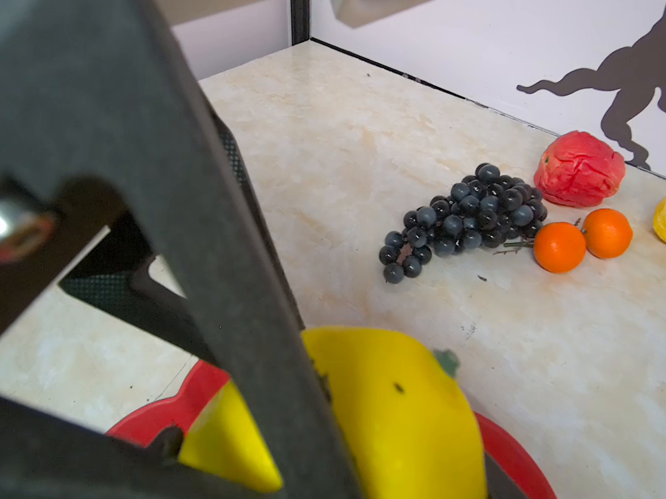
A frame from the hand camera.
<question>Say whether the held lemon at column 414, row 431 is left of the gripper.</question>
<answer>No</answer>
